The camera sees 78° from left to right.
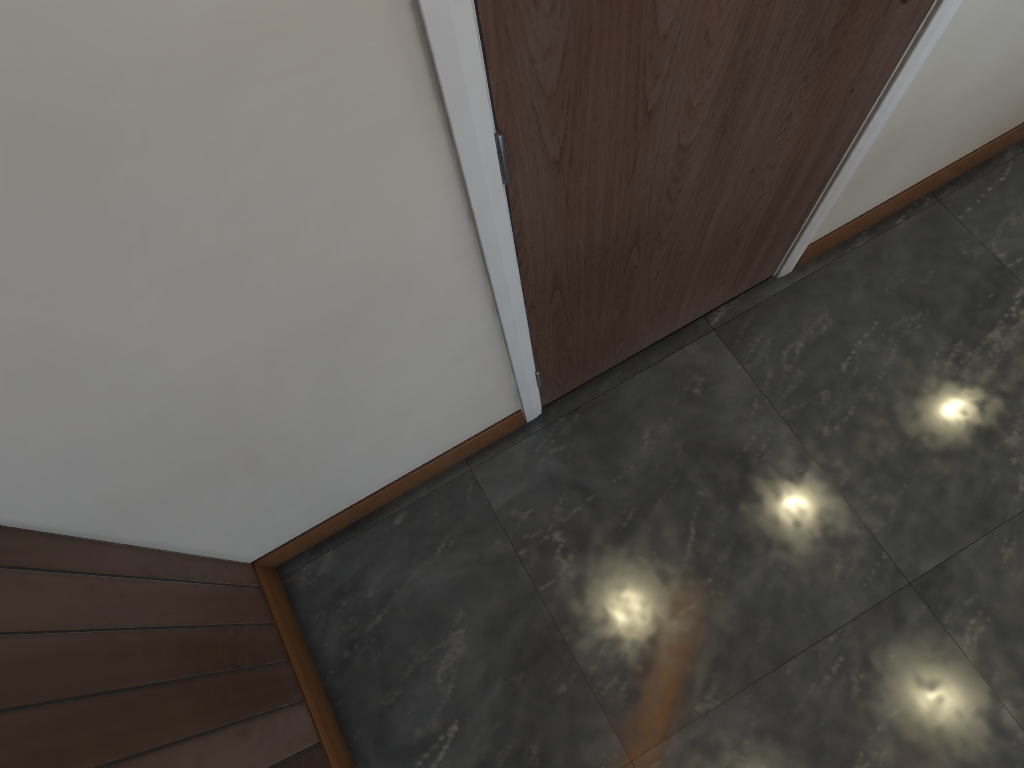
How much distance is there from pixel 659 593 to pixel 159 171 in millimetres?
1421

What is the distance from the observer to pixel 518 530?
5.483 feet

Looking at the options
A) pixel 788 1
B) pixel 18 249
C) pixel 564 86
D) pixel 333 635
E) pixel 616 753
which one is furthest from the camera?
pixel 333 635

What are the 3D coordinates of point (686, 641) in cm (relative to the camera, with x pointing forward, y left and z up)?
(154.2, -42.7, -63.0)

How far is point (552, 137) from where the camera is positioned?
2.686ft

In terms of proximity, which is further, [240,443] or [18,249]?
[240,443]

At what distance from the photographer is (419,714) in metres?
1.543

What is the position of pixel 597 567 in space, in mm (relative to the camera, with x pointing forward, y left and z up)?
(1620, -220, -472)

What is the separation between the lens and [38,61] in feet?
1.490

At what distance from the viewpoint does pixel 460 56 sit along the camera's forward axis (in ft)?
2.033

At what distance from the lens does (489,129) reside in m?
0.729

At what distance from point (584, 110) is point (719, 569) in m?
1.213

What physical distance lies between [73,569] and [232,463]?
27.8 cm

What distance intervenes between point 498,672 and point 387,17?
144.3 cm

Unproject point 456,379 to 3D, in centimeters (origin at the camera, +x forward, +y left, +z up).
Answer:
(130.5, 11.5, 0.9)

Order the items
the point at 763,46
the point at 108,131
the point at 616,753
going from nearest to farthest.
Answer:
1. the point at 108,131
2. the point at 763,46
3. the point at 616,753

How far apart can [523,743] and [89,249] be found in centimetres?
140.0

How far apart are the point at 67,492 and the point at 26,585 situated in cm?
13.5

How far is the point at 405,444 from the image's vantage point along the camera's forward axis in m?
1.468

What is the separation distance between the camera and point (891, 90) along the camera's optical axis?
1.184 m

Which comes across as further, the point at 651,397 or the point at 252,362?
the point at 651,397

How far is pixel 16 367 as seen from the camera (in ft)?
2.235
